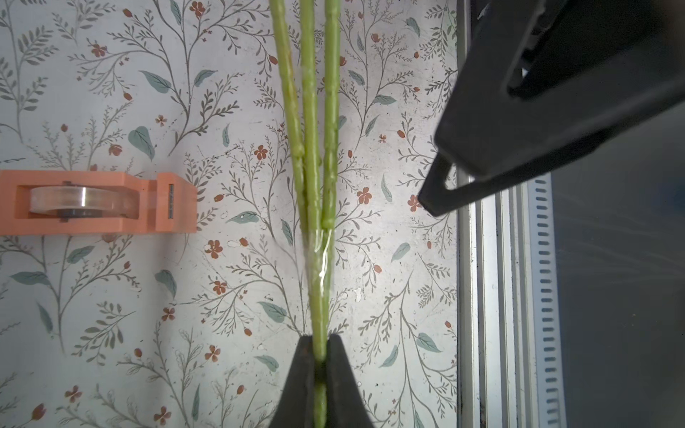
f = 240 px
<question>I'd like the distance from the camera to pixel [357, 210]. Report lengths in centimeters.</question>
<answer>26.8 centimeters.</answer>
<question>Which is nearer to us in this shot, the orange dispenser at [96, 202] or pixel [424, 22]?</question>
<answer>The orange dispenser at [96, 202].</answer>
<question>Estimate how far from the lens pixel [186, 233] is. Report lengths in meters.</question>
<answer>0.219 meters.</answer>
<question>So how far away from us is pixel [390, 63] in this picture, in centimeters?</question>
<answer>29.5 centimeters.</answer>
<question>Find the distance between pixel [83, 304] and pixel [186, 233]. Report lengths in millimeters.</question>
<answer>111 millimeters.</answer>
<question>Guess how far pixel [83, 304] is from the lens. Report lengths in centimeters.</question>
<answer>21.6 centimeters.</answer>
